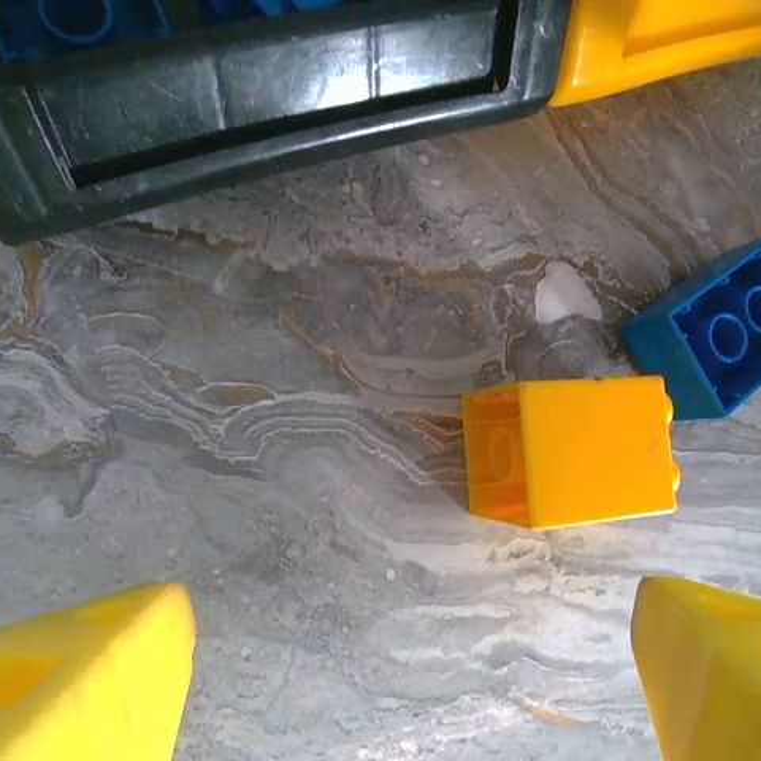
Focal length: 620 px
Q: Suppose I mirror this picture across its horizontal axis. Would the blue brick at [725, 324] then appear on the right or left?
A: right
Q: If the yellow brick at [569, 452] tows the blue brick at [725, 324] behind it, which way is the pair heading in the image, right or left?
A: left
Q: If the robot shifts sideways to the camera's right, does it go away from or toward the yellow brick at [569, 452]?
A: toward
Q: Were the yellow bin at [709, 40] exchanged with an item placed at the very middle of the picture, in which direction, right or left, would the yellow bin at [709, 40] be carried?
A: left
